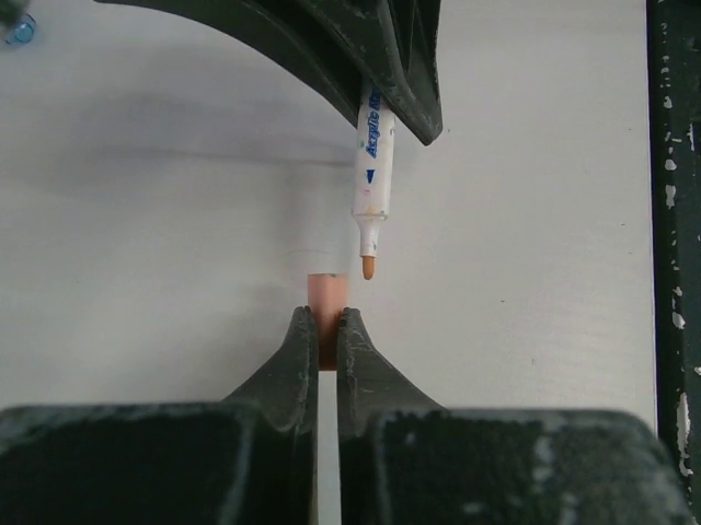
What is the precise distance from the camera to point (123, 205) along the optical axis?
20.5cm

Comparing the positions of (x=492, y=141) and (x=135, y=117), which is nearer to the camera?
(x=492, y=141)

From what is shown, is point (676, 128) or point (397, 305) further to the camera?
point (676, 128)

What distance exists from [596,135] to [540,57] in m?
0.050

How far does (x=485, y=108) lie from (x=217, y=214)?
0.128 metres

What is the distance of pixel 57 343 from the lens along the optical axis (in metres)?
0.178

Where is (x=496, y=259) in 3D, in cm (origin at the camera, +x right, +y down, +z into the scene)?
(5.5, -0.1, 18.0)

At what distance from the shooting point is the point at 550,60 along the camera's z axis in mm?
222

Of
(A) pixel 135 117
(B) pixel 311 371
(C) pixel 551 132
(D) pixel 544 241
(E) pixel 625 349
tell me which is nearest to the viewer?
(B) pixel 311 371

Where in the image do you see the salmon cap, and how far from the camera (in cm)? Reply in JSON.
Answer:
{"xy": [326, 290], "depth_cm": 14.3}

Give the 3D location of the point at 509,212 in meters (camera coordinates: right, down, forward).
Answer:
(0.063, -0.020, 0.188)

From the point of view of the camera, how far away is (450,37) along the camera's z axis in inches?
9.22

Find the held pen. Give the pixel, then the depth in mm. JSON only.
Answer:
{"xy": [371, 164], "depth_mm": 156}

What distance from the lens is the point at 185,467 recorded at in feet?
0.104

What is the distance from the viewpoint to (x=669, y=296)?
167mm

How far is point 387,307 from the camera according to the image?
0.572 ft

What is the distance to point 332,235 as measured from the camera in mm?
189

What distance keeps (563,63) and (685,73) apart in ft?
0.164

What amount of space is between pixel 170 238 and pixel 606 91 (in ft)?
0.661
